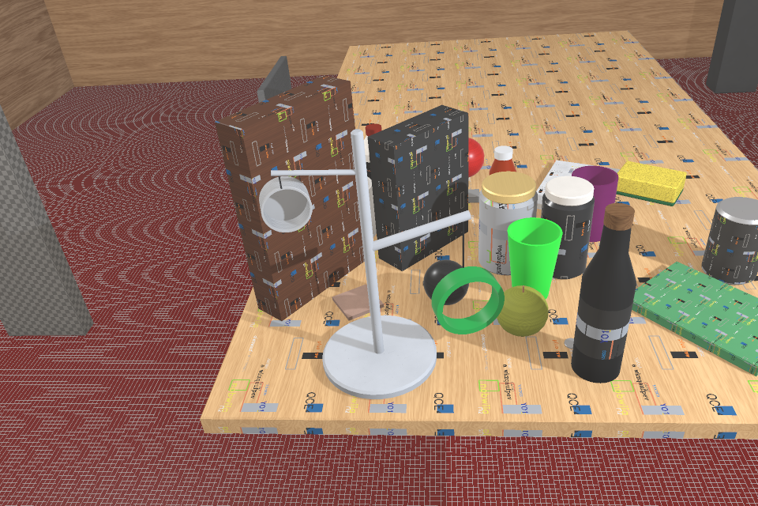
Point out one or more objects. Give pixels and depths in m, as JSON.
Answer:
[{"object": "jar", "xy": [572, 220], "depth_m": 0.895}]

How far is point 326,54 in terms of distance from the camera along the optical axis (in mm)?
4459

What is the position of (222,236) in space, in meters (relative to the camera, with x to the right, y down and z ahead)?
(-0.693, -0.075, 2.776)

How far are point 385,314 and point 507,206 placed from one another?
23.6cm

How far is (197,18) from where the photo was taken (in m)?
4.396

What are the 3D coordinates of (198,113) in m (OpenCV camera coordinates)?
(-1.173, -0.906, 4.083)

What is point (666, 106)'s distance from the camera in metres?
1.483

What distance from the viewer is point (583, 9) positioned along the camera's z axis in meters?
4.138

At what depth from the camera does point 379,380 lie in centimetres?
79.4

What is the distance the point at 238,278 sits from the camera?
249.3cm

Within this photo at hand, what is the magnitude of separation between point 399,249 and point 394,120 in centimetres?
63.5

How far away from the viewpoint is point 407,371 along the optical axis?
2.633 ft

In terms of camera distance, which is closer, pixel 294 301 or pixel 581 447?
pixel 294 301

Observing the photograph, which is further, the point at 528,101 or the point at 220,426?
the point at 528,101

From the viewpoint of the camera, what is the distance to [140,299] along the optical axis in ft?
7.968

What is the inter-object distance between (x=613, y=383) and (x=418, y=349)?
247mm

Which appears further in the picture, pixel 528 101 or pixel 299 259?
pixel 528 101

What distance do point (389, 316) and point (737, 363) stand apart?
0.450 m
